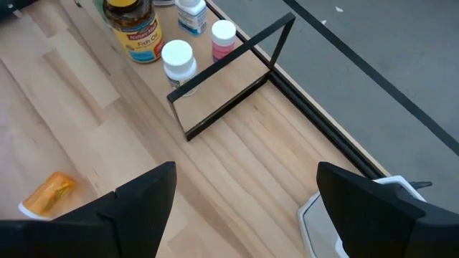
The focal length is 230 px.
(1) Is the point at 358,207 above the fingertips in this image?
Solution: No.
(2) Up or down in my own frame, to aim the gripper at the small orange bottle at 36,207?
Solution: Down.
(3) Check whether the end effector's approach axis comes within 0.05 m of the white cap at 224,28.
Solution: No.
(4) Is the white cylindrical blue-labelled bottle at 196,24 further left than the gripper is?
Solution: Yes.
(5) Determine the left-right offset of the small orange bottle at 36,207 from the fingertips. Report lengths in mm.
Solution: Left: 299 mm.
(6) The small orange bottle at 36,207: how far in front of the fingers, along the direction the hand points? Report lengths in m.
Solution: Approx. 0.188 m.
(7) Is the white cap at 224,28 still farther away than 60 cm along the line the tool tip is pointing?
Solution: No.
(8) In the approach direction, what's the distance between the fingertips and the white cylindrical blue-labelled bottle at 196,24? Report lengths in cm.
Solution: Approx. 36.8 cm.
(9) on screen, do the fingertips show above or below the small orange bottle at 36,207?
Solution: Above.
